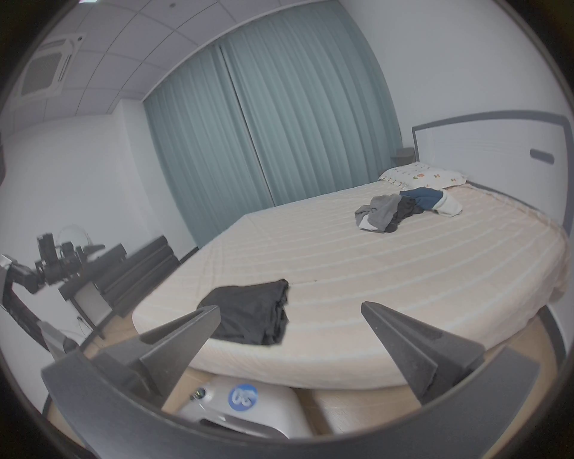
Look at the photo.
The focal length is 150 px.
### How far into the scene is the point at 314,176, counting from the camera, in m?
1.739 m

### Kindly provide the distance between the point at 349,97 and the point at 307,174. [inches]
39.4 in

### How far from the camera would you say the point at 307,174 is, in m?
1.742 m

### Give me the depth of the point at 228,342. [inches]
13.3 in

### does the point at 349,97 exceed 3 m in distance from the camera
No

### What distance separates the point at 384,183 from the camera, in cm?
119.7 cm

